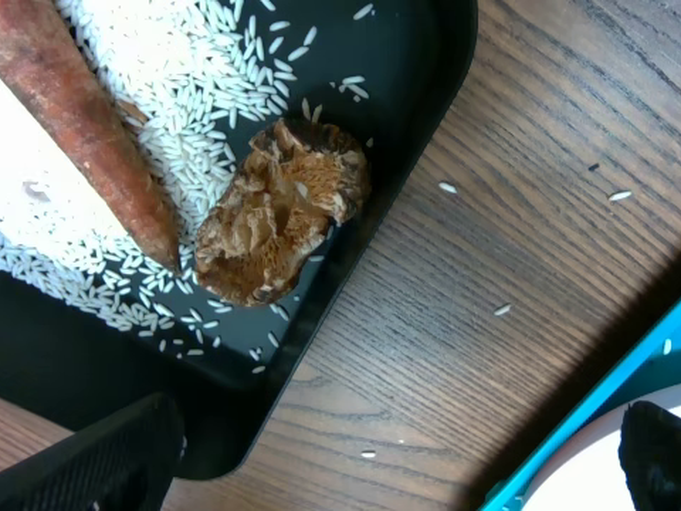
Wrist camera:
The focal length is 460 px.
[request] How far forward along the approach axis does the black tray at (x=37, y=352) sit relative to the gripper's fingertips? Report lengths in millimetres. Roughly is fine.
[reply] Roughly 68 mm.
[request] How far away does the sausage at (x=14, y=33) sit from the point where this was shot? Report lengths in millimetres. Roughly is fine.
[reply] 127 mm or so.
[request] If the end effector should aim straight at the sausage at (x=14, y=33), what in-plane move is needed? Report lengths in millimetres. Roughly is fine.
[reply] Move 107 mm left and 72 mm up to align with the sausage at (x=14, y=33).
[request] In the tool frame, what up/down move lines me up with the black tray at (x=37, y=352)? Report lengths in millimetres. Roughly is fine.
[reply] In the end effector's frame, the vertical correction needed to align with the black tray at (x=37, y=352) is 36 mm down.
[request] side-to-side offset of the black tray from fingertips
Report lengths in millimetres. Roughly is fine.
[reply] Roughly 138 mm left.
